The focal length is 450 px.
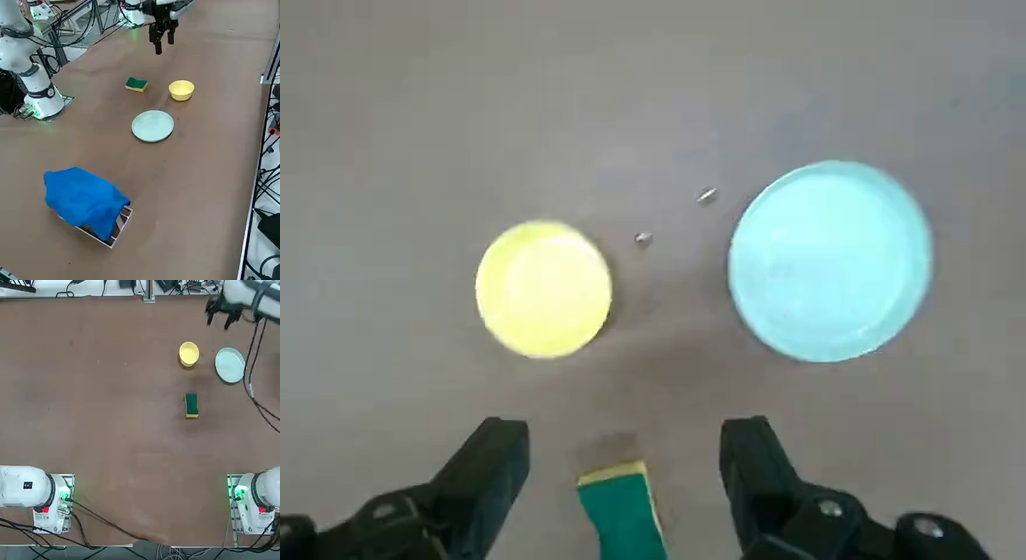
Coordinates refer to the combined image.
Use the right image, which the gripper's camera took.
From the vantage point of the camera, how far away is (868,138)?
1.361ft

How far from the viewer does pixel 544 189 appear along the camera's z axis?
42.6 centimetres

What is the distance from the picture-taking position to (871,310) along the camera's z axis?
431 mm

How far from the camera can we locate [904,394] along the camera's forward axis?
447 millimetres

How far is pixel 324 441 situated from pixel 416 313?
0.566 feet

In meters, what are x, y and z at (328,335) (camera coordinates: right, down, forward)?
(-0.330, 0.051, 0.449)

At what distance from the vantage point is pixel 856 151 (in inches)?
16.40

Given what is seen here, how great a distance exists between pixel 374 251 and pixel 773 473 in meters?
0.46

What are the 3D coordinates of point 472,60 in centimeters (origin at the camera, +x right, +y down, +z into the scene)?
(-16.9, -20.7, 41.1)

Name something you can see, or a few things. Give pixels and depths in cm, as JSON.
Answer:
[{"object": "sponge", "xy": [624, 513], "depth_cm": 44.1}, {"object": "small yellow dish", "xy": [542, 289], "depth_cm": 43.1}, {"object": "pale mint IKEA plate", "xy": [830, 259], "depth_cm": 42.8}]

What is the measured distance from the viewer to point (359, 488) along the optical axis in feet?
1.55

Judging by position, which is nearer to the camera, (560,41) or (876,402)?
(560,41)

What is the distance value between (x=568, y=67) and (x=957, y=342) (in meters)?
0.46

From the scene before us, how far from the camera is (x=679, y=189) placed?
42.4 cm

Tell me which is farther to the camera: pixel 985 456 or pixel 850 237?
pixel 985 456

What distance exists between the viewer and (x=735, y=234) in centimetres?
41.3

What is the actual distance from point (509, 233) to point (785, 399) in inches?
12.14
